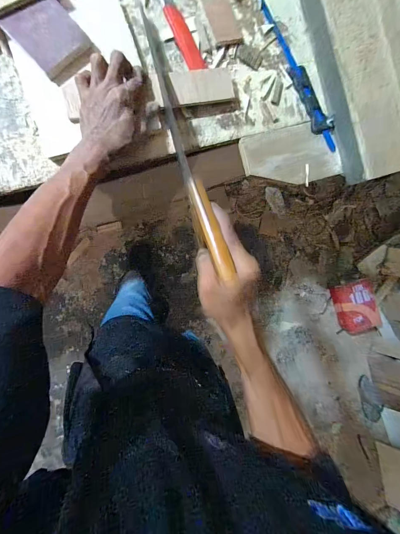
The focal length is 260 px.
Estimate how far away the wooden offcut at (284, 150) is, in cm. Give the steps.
Endpoints: (245, 172), (338, 153)
Real size: about 16.4 cm
Apparent size = sqrt((338 - 245)^2 + (172 - 153)^2) = 95 px
Distance = focal length * real size / apparent size = 260 * 16.4 / 95 = 44.9 cm
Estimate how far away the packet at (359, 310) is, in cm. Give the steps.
Endpoints: (349, 282), (363, 333)
Real size: about 26.1 cm
Apparent size = sqrt((363 - 349)^2 + (333 - 282)^2) = 53 px
Distance = focal length * real size / apparent size = 260 * 26.1 / 53 = 128.0 cm
